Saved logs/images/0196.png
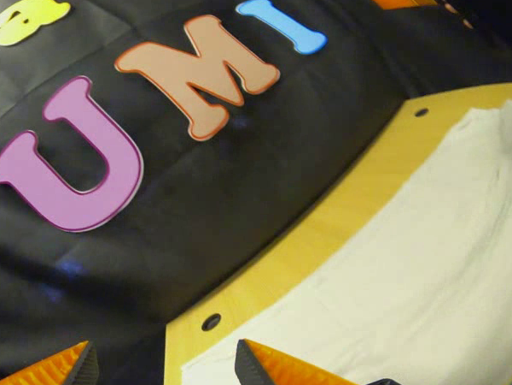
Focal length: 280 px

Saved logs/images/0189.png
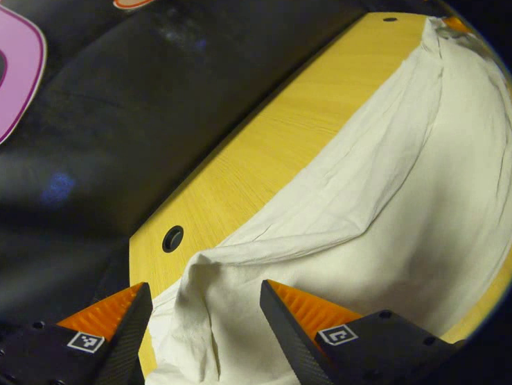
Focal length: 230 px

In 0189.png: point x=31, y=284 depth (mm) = 272
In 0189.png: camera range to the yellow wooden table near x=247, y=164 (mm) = 363
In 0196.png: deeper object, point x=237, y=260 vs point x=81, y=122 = point x=237, y=260
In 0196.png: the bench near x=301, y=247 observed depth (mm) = 608
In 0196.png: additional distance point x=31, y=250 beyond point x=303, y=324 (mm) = 102
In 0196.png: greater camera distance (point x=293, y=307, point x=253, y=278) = point x=253, y=278
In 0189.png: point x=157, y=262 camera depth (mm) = 345
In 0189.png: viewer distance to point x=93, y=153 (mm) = 317
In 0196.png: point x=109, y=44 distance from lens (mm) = 530
